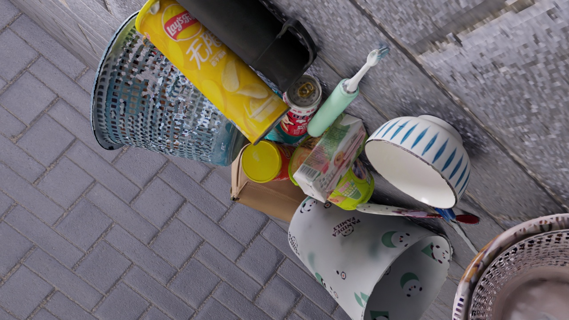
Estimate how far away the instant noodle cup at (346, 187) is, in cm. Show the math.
Endpoints: (288, 174), (372, 175)
True size: about 14.1 cm
Apparent size = sqrt((372 - 288)^2 + (175 - 174)^2) = 84 px
Focal length: about 410 px
Distance = focal length * true size / apparent size = 410 * 14.1 / 84 = 68.8 cm
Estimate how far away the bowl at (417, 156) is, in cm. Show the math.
Endpoints: (368, 160), (469, 161)
True size: about 11.3 cm
Apparent size = sqrt((469 - 368)^2 + (161 - 160)^2) = 101 px
Distance = focal length * true size / apparent size = 410 * 11.3 / 101 = 45.9 cm
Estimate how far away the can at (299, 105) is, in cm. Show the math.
Endpoints: (312, 76), (285, 133)
True size: about 9.4 cm
Apparent size = sqrt((312 - 285)^2 + (133 - 76)^2) = 63 px
Distance = focal length * true size / apparent size = 410 * 9.4 / 63 = 61.2 cm
